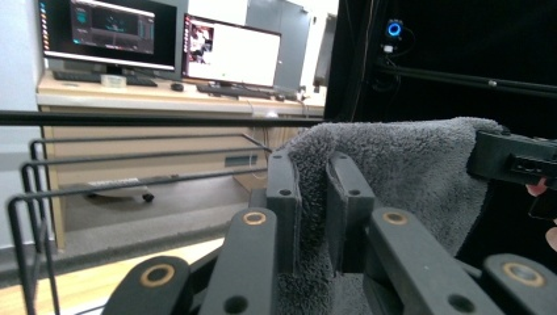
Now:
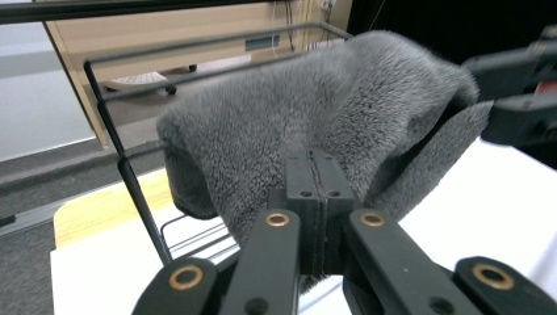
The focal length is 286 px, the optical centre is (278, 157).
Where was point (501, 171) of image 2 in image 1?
hidden
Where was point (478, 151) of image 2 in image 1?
hidden
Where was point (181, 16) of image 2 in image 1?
[169, 133]
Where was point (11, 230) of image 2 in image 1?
out of view
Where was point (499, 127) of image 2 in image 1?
moved
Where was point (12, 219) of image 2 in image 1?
out of view
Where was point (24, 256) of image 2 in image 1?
out of view
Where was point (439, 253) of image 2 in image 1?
out of view
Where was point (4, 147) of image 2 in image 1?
out of view
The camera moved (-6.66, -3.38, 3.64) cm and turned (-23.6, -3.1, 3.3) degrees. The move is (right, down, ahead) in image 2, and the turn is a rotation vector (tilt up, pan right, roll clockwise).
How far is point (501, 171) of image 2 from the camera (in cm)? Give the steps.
Match in image 1: hidden, so can't triangulate
Depth ~ 54.0 cm
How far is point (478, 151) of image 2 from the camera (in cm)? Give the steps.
Match in image 1: hidden, so can't triangulate
Depth ~ 58.2 cm
